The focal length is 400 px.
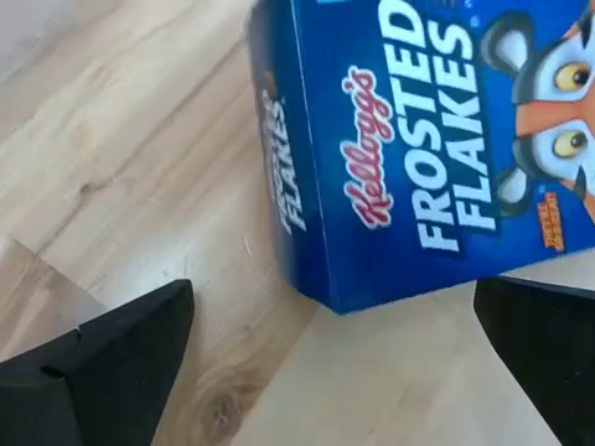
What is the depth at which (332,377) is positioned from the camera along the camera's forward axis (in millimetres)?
119

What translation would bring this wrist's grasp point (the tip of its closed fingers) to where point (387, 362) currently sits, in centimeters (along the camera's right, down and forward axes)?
(1.8, 2.3, 1.3)

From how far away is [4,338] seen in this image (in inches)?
4.24

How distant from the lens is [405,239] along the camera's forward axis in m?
0.088

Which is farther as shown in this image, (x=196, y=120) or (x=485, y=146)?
(x=196, y=120)

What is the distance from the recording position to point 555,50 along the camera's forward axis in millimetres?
94

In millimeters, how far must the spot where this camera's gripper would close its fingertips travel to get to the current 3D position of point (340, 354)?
23

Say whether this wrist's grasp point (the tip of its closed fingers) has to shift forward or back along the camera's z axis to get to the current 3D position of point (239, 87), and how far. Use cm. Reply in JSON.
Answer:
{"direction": "forward", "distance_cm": 3.2}

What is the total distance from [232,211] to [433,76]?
0.232 feet

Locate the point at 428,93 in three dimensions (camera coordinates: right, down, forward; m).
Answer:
(0.029, -0.028, 0.088)

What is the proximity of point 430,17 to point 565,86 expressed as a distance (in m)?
0.038

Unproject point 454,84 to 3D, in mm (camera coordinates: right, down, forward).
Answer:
(35, -31, 89)

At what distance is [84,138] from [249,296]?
73 mm

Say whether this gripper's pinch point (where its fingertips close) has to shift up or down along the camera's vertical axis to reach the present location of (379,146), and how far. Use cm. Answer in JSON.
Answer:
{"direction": "up", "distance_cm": 3.6}

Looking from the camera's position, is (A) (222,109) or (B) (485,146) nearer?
(B) (485,146)

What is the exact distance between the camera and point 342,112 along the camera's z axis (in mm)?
84

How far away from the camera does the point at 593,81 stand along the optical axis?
9.6 centimetres

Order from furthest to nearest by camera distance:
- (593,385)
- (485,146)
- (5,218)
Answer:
(5,218) → (485,146) → (593,385)

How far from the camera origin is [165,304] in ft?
0.296

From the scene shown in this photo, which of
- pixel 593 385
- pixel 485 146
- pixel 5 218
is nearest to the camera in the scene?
pixel 593 385

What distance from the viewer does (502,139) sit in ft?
0.304

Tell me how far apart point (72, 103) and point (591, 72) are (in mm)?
148

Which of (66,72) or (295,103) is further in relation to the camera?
(66,72)

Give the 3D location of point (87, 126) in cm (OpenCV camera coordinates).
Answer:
(-6.8, -3.1, 12.8)

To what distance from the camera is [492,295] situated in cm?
10.0

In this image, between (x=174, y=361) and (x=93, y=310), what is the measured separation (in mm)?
35

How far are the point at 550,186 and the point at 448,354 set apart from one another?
0.198ft
